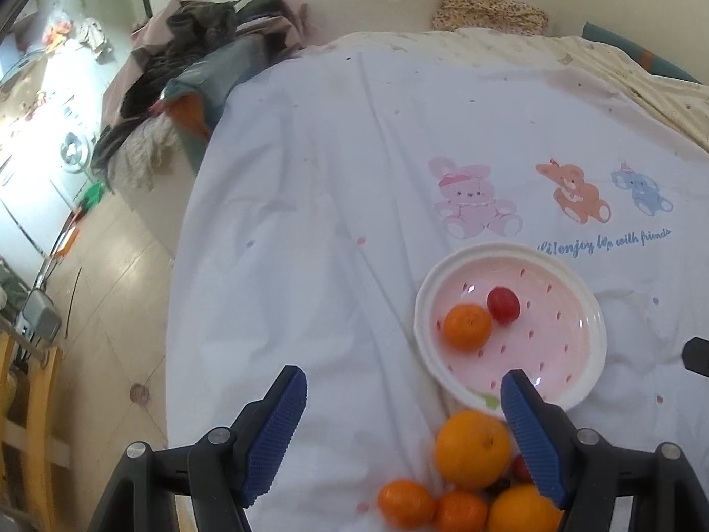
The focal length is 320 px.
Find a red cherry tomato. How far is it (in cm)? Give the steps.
Position in the image: (504, 305)
Edges: (493, 287), (512, 322)
Size in the image = sqrt((512 - 493)^2 + (322 - 287)^2) = 40 px
Actual size: about 4.0 cm
Distance = focal length * actual size / size in the image = 320 * 4.0 / 40 = 32.0 cm
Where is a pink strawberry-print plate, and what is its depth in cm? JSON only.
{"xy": [565, 382], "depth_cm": 26.4}
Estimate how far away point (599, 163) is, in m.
0.454
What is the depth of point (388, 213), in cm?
38.0
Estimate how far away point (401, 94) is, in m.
0.537
